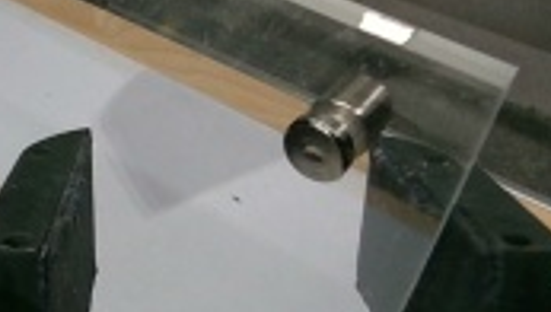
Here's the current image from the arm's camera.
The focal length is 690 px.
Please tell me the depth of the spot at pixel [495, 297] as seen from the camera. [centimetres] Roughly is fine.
Around 8 centimetres
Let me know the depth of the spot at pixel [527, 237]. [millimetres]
Around 79 millimetres
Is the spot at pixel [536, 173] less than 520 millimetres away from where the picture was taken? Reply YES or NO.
NO
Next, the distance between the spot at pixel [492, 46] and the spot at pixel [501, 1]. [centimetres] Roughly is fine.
Around 18 centimetres
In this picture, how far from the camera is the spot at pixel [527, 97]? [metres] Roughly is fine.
Around 1.40 metres
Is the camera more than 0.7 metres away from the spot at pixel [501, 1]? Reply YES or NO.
YES
